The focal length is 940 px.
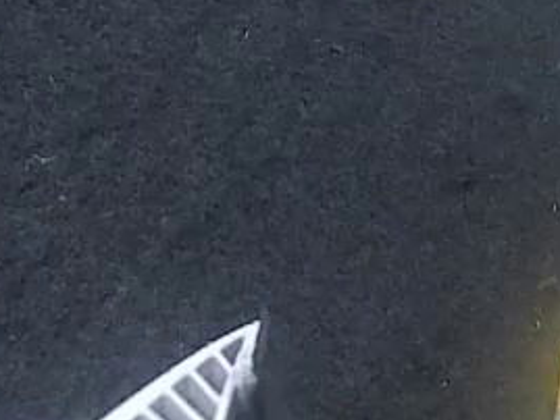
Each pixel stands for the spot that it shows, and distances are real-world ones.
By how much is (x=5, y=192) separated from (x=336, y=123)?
0.076m

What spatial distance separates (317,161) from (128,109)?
0.044 meters

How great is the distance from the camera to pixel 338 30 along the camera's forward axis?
0.245m

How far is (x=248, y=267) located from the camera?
0.200 m

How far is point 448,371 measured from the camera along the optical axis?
0.642 ft

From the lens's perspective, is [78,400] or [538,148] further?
[538,148]

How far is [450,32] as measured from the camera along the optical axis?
254 millimetres

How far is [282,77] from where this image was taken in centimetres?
23.1

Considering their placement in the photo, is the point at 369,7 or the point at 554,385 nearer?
the point at 554,385

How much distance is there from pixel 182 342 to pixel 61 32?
0.268 ft

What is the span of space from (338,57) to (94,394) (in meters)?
0.107

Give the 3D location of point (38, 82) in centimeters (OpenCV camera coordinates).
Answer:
(-5.2, -2.8, 21.4)

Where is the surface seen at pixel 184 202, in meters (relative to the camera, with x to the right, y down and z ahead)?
(-0.020, -0.002, 0.205)

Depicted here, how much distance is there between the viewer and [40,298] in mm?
186

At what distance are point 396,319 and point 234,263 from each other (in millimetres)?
36

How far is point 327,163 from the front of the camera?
0.720ft

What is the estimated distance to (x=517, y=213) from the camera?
8.83 inches

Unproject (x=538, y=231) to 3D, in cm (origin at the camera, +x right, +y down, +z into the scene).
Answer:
(6.2, 0.5, 22.2)

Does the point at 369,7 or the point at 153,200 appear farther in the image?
the point at 369,7

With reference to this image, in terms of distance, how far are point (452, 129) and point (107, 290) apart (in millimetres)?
96

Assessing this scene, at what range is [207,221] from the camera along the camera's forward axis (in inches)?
8.01
